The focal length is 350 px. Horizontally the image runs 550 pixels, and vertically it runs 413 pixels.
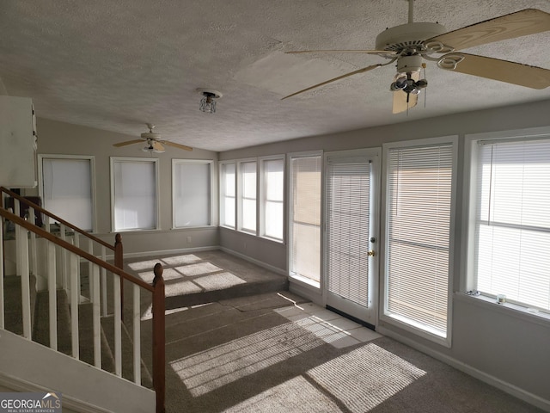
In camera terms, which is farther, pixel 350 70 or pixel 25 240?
pixel 350 70

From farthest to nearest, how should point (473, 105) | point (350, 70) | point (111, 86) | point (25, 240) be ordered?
point (111, 86) → point (473, 105) → point (350, 70) → point (25, 240)

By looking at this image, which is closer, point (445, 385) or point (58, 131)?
point (445, 385)

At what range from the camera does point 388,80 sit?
2605mm

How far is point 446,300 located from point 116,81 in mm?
3882

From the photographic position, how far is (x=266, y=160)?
20.7 ft

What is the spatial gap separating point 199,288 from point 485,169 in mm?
3911

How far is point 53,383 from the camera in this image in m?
2.04

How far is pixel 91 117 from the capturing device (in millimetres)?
5496

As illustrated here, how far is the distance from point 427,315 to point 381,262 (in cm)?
74

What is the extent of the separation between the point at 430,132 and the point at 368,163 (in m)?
0.84

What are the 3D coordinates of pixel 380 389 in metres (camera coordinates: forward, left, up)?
(2.98, -0.91, -1.58)

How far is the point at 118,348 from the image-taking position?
220 centimetres

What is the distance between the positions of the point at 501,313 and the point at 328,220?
235 cm

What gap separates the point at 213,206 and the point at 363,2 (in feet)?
22.2

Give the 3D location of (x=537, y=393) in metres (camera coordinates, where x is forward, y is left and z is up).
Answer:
(2.77, -2.10, -1.50)

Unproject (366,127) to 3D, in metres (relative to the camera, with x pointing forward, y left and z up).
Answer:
(4.20, -1.11, 0.96)

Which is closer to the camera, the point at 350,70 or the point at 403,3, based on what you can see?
the point at 403,3

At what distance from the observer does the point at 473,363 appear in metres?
3.19

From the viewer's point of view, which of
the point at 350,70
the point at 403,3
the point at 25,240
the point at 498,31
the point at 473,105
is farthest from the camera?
the point at 473,105

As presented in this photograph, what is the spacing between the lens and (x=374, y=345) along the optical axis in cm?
380

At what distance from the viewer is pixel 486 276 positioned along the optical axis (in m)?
3.15

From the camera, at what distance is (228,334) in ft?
13.3
